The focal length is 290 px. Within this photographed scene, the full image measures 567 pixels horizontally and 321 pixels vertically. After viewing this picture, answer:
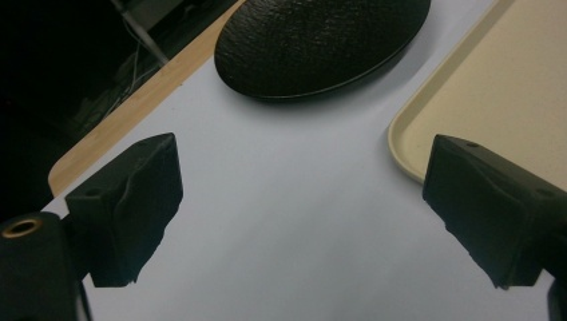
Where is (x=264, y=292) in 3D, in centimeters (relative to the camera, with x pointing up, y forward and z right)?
(-8.3, 18.2, -1.2)

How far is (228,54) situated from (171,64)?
13.7 cm

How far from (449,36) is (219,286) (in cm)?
27.3

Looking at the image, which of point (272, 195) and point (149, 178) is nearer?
point (149, 178)

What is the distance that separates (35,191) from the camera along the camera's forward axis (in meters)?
1.035

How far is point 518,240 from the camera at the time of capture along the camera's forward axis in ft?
0.212

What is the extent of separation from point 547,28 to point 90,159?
1.490ft

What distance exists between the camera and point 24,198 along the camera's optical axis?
1.007 meters

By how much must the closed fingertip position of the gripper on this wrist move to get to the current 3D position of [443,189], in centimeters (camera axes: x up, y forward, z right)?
(-1.3, -1.9, 4.5)

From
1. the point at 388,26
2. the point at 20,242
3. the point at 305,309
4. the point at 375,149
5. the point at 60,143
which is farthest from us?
the point at 60,143

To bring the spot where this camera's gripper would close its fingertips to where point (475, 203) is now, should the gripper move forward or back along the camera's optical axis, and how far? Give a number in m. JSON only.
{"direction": "back", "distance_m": 0.031}

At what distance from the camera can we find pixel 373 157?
0.684 feet

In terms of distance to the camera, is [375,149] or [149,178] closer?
[149,178]

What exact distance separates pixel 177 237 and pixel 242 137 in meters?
0.101

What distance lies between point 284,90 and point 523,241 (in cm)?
21.8

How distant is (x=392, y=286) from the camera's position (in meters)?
0.160

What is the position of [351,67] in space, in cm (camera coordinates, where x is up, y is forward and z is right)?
(8.1, 25.2, 5.9)

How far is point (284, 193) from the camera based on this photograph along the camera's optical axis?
0.711ft

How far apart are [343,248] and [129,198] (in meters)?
0.141

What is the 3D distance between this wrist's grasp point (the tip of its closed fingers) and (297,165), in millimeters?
119

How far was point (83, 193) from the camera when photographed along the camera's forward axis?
63mm

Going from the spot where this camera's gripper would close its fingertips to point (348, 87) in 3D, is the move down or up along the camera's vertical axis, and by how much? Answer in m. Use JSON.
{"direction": "up", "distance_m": 0.059}

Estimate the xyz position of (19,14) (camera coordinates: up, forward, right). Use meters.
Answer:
(0.649, 1.280, -1.169)

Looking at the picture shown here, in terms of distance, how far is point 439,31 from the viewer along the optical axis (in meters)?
0.258

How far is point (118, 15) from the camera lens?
1357 mm

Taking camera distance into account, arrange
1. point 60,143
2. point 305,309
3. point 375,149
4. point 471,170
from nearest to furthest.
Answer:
point 471,170 → point 305,309 → point 375,149 → point 60,143

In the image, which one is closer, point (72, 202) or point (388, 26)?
point (72, 202)
